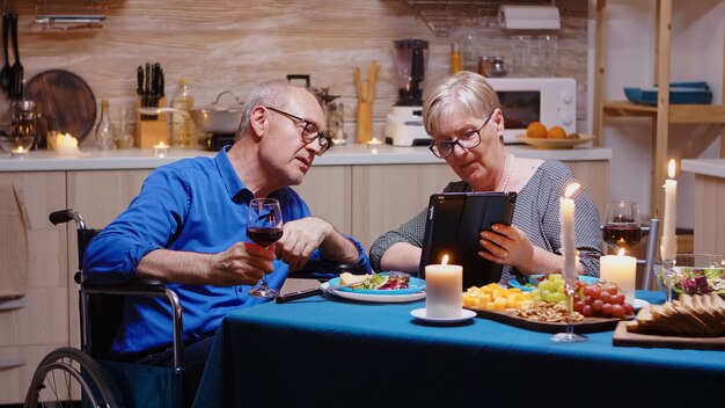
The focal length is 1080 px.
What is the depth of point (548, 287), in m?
2.100
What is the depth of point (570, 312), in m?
1.858
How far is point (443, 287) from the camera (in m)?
1.994
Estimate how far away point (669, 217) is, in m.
2.125
